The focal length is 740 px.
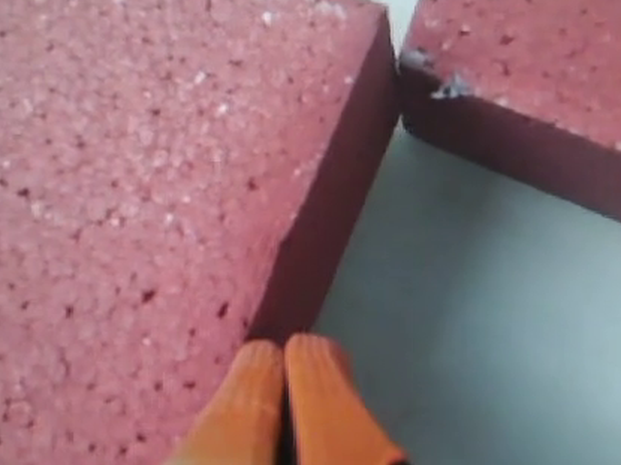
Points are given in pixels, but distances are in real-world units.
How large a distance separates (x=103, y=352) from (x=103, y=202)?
0.026 metres

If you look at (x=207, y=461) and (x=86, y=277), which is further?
(x=86, y=277)

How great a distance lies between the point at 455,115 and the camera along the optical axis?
15.6 centimetres

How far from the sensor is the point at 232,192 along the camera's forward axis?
0.126 metres

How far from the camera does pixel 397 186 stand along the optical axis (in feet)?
0.619

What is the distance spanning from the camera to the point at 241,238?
4.91 inches

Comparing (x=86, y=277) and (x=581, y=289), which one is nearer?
(x=86, y=277)

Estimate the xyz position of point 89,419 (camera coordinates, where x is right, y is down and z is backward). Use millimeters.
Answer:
(-37, 31, -123)

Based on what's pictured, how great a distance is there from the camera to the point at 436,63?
141 millimetres

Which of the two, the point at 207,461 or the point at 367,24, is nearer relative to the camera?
the point at 207,461

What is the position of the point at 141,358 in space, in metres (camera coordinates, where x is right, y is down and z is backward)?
(-0.028, 0.021, -0.124)

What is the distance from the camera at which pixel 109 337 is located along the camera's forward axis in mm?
125

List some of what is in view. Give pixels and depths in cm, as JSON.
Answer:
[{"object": "white chip", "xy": [454, 87], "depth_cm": 14.1}]

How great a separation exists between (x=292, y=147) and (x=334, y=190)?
0.057 feet

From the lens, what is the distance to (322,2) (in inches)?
5.07

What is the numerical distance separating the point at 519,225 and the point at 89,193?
105 millimetres

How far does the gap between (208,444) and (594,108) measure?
0.095m

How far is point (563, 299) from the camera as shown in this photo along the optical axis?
0.589 feet
